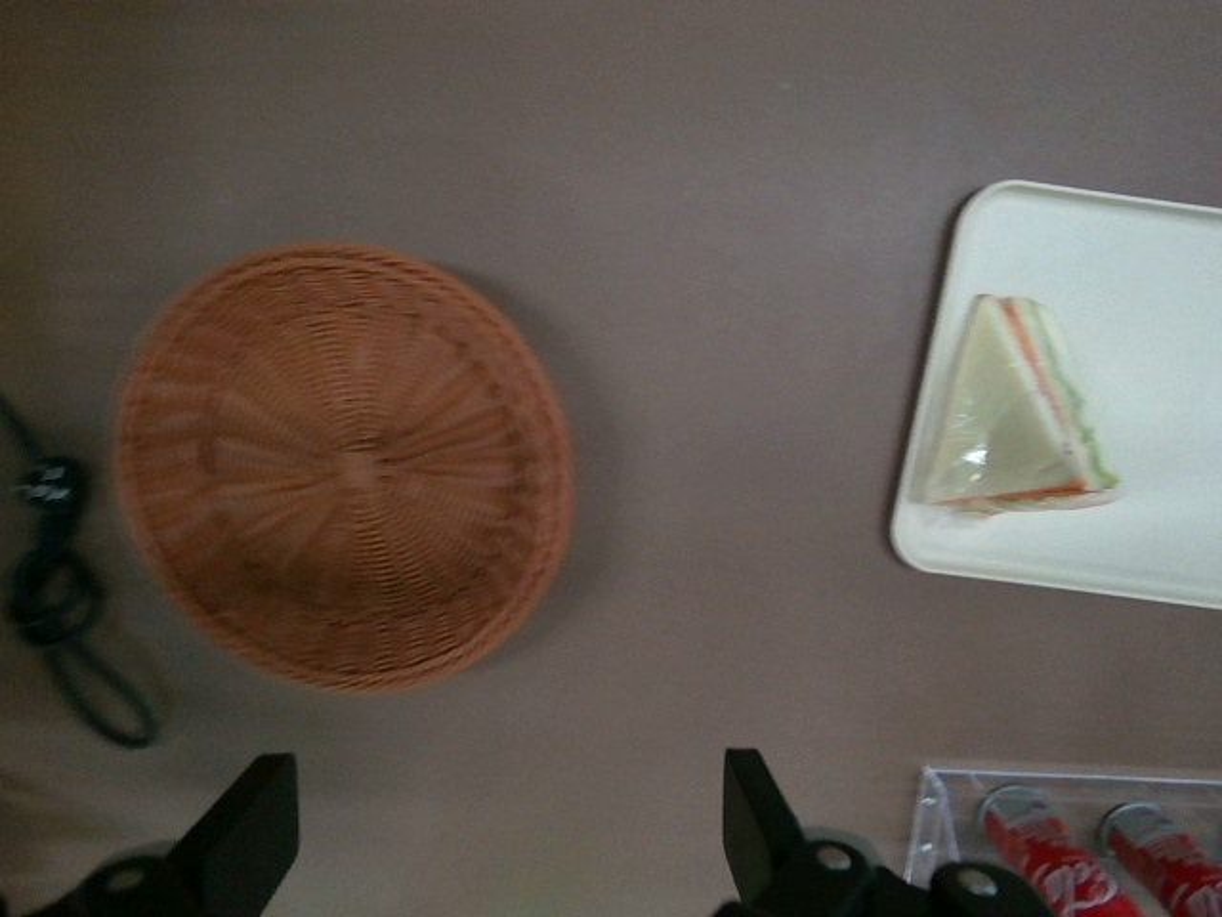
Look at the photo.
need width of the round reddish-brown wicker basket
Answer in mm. 293 millimetres.
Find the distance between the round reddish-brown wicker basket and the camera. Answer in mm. 515 millimetres.
